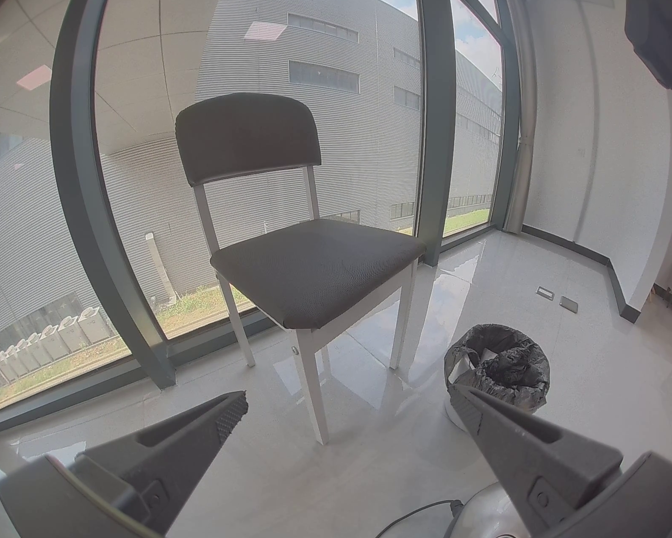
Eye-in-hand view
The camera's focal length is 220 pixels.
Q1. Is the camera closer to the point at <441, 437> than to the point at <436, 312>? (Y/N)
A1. Y

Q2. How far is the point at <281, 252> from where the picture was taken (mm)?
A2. approximately 434 mm

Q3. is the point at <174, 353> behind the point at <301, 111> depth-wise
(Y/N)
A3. Y

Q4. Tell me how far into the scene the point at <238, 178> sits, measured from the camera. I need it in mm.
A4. approximately 664 mm

